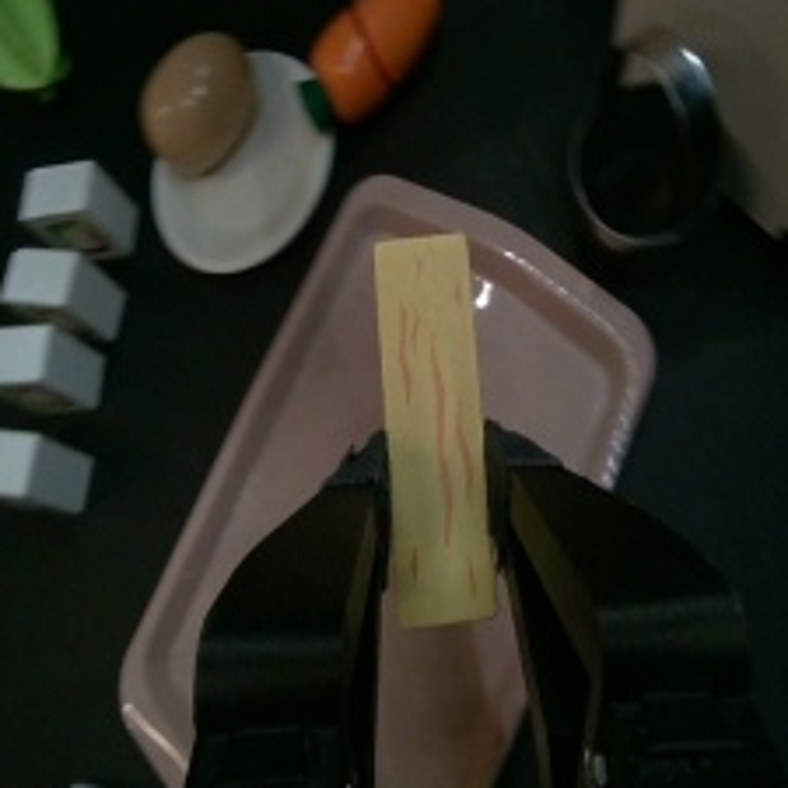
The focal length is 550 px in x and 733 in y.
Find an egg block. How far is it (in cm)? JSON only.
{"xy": [429, 401], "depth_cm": 12.9}
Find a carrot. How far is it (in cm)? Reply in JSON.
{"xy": [379, 43], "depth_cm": 26.4}
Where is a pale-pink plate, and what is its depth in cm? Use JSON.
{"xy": [565, 372], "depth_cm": 23.3}
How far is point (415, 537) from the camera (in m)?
0.12
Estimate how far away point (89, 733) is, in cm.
23.7
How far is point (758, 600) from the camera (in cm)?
20.1
